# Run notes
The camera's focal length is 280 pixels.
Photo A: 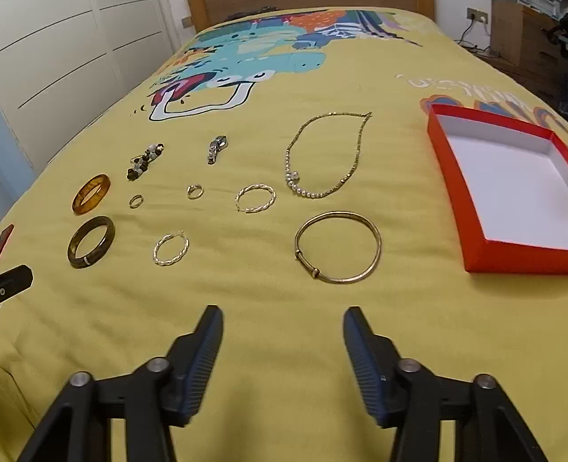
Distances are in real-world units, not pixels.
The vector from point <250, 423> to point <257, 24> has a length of sixty-one inches.
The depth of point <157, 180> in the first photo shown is thirteen inches.
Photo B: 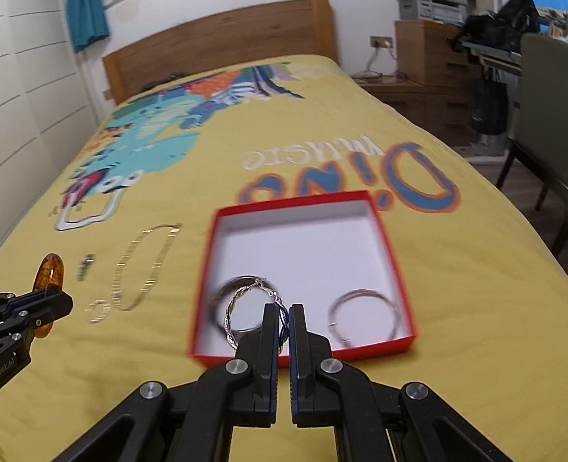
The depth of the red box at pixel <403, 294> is nine inches.
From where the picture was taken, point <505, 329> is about eight inches away.
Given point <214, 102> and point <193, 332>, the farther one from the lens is point <214, 102>.
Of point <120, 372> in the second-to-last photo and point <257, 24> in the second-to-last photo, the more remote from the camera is point <257, 24> in the second-to-last photo.
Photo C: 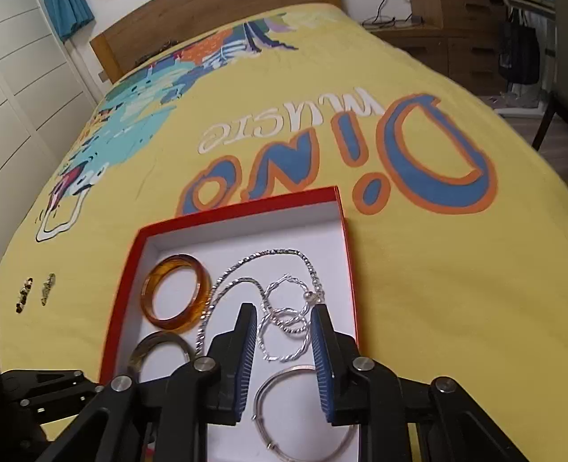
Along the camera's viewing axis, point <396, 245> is eight inches out.
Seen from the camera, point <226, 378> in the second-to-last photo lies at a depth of three inches.
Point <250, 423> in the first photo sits five inches from the camera.
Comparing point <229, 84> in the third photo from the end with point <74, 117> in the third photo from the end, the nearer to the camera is point <229, 84> in the third photo from the end.
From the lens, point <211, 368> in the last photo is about three inches away.
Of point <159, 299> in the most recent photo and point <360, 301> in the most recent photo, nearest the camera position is point <360, 301> in the most recent photo.
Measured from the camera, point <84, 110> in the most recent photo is fifty-seven inches away.
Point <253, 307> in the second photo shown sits eleven inches from the camera.
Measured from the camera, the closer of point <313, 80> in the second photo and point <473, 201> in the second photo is point <473, 201> in the second photo.
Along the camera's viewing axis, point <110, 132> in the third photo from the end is twenty-one inches out.
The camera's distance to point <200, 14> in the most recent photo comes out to forty-seven inches.
